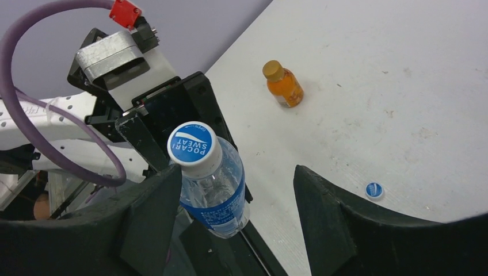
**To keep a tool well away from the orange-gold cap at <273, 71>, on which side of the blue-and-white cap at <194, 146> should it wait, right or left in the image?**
left

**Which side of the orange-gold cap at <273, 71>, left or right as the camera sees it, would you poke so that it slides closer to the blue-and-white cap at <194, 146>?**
right

